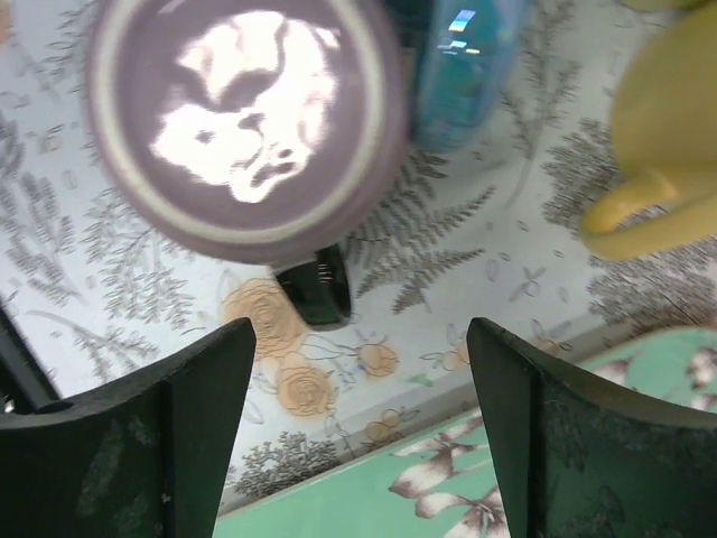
What is the true 3D distance from the surface at (247,346) to the surface at (533,145)? Report lengths in centimetres. Just the number.
Answer:
14.4
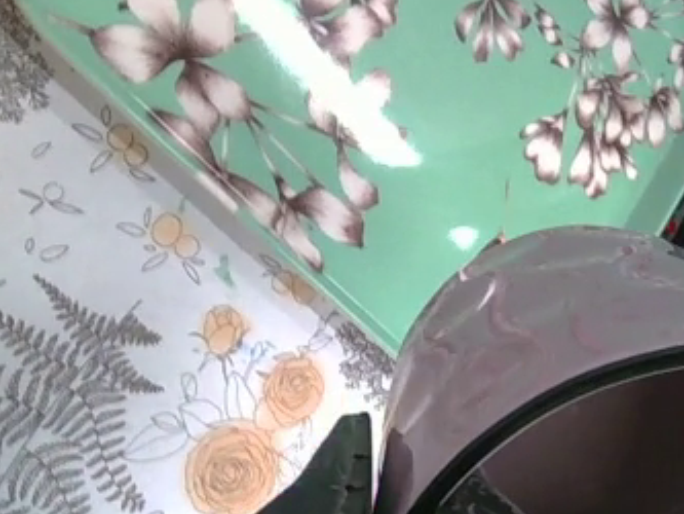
What is the true 3D distance from the surface at (253,249) to the surface at (582,484)? Report lengths in centimetres. Just the number.
Answer:
19.2
